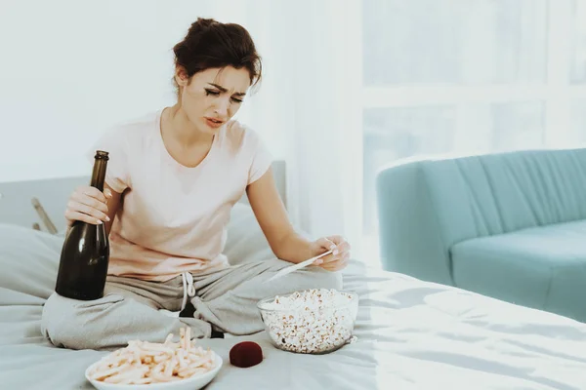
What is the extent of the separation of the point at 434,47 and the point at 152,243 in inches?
95.9

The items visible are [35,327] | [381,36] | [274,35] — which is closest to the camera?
[35,327]

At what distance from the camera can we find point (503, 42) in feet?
13.3

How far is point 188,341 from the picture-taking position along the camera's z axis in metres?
1.27

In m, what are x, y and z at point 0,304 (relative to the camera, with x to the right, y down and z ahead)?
(-0.70, 0.26, 1.73)

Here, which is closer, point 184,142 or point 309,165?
point 184,142

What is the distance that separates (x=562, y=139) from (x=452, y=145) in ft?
2.65

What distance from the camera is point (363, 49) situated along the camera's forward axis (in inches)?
143

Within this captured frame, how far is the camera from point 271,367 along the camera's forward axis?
4.32ft

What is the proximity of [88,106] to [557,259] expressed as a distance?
5.54 ft

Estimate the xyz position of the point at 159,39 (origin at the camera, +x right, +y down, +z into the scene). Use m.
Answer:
(-0.50, -0.58, 2.72)

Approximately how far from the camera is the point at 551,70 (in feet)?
13.8

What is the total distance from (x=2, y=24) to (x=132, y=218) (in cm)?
106

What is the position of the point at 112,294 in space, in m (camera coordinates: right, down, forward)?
(-0.38, 0.21, 1.53)

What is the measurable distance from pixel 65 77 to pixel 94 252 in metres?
1.19

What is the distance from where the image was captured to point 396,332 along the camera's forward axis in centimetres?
149

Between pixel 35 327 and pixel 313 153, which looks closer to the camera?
pixel 35 327

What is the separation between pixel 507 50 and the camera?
407cm

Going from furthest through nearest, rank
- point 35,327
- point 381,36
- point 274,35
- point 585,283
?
point 381,36 > point 274,35 > point 585,283 > point 35,327

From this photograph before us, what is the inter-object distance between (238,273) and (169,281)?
17 cm

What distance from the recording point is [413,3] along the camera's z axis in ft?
12.1

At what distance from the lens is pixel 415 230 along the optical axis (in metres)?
2.69

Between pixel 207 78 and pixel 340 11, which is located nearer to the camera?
pixel 207 78
